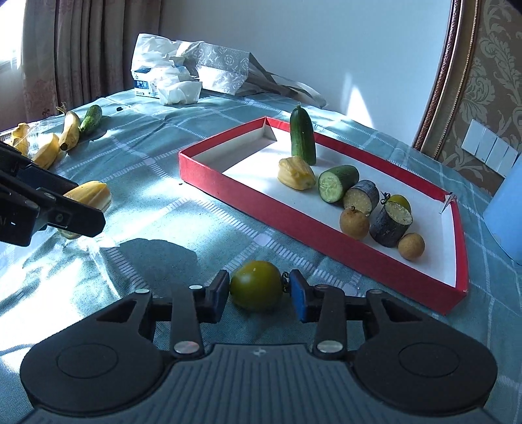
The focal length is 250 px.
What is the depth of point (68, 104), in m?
0.721
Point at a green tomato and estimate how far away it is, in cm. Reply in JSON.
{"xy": [256, 287], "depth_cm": 13.0}
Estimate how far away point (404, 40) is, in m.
0.451
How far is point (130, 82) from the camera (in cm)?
92.4
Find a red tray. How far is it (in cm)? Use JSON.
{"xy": [232, 165], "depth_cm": 29.8}
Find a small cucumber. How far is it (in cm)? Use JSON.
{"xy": [301, 128], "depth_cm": 29.4}
